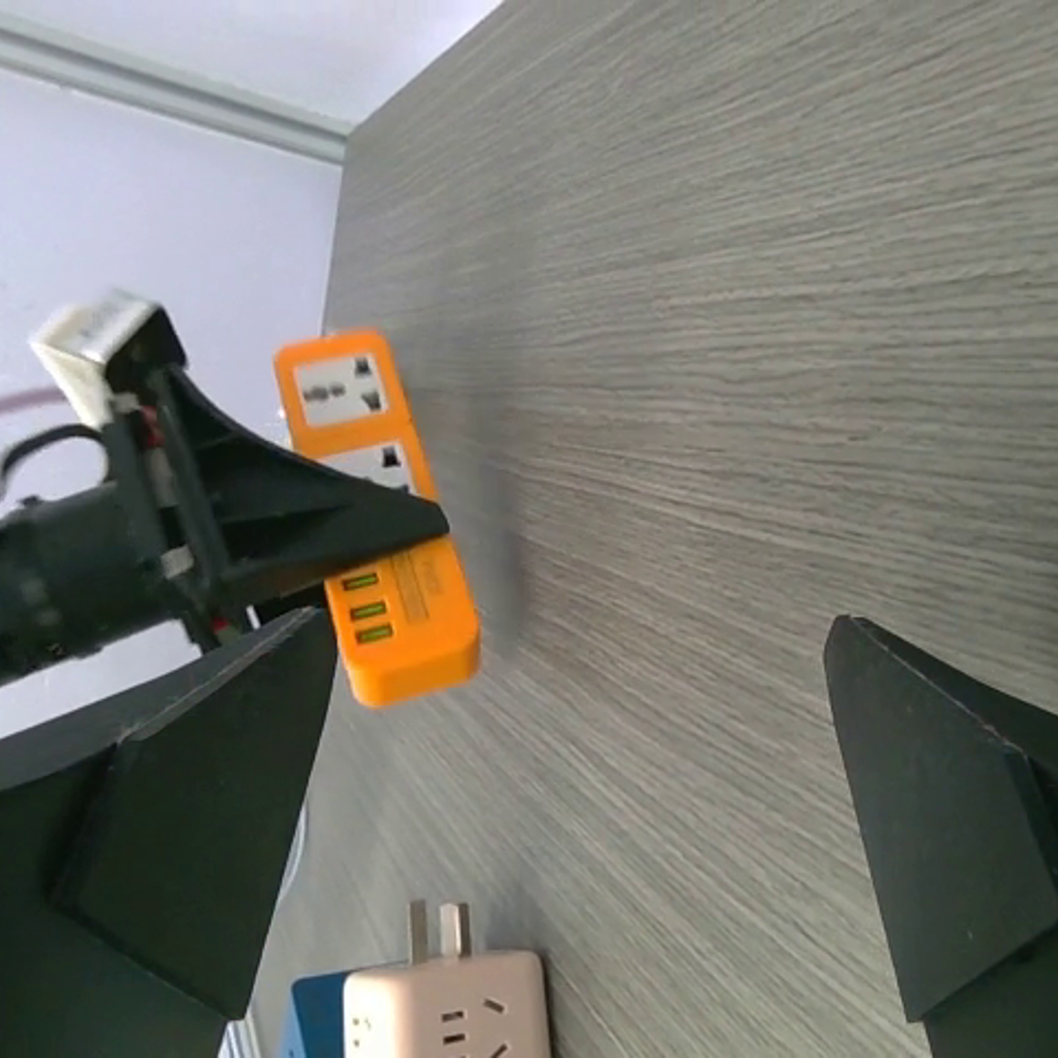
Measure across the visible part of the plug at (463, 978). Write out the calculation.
True span: about 6.9 cm
Opposite edges: (347, 978), (543, 978)
Span in pixels = 543 - 347 = 196 px
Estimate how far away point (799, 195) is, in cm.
21.6
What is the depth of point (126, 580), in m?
0.293
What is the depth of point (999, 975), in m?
0.087
